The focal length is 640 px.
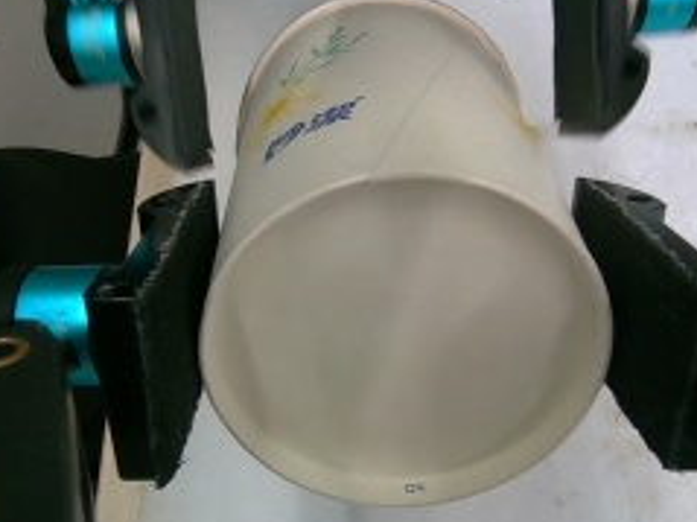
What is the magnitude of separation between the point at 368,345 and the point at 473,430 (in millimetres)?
20

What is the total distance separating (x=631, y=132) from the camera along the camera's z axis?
0.257 m

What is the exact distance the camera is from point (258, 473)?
185 mm

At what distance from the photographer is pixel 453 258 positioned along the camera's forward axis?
0.250 feet

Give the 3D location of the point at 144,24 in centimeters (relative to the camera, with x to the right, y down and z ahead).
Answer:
(-3.5, -4.1, 10.8)

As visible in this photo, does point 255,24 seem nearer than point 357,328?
No

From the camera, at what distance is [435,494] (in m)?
0.090

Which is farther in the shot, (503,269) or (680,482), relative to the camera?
(680,482)

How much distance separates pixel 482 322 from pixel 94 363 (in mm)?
47

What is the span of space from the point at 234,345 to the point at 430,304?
0.026 meters

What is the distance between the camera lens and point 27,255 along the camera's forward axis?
330 mm

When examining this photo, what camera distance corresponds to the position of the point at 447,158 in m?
0.077

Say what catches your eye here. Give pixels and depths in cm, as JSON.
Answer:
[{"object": "cup", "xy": [398, 249], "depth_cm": 7.6}]

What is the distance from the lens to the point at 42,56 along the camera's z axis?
3.675 feet

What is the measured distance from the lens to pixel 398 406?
8.6 cm

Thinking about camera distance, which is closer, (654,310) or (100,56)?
(654,310)

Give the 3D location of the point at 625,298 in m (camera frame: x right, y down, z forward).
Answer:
(0.037, 0.005, 0.085)

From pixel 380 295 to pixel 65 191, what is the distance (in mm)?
318
